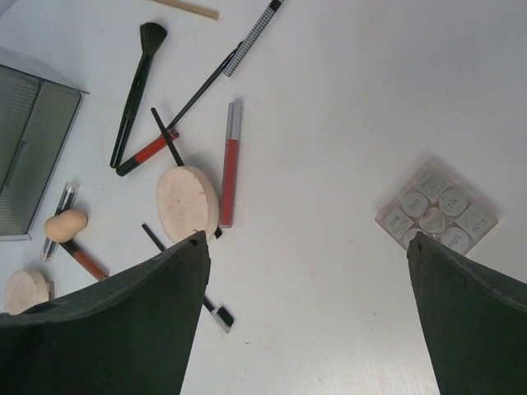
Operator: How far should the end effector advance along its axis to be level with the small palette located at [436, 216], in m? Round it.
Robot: 0.08m forward.
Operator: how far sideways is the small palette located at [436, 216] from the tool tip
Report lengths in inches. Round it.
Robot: 4in right, approximately.
